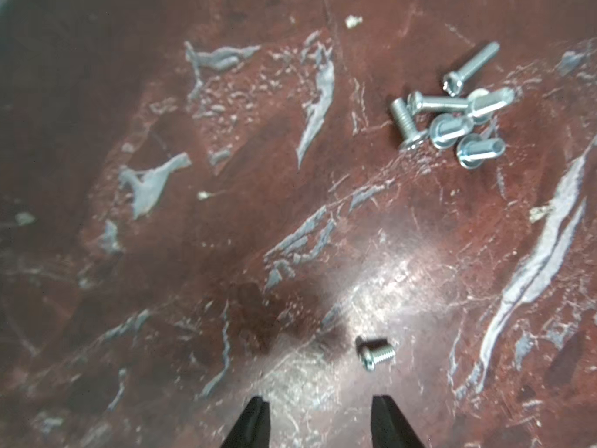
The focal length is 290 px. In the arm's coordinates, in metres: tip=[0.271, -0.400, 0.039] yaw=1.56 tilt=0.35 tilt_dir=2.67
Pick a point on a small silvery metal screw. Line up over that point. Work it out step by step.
Small silvery metal screw: at (455, 78)
Spot straight below the gripper: (310, 367)
Offset right in the picture ≈ 0.051 m
Offset up in the picture ≈ 0.101 m
Picture right, in the arm's axes = (cos(yaw), sin(yaw)) = (cos(1.56), sin(1.56)) = (0.011, 1.000)
Picture up, in the arm's axes = (-sin(yaw), cos(yaw)) = (-1.000, 0.011)
Move = offset right × picture right + offset up × picture up = 0.051 × (0.011, 1.000) + 0.101 × (-1.000, 0.011) = (-0.100, 0.052) m
Target = tip + move = (0.271, -0.400) + (-0.100, 0.052) = (0.171, -0.348) m
Length of the move = √((-0.100)² + 0.052²) = 0.113 m
Lined up before moving (within 0.02 m)? 0.113 ≥ 0.02, so no
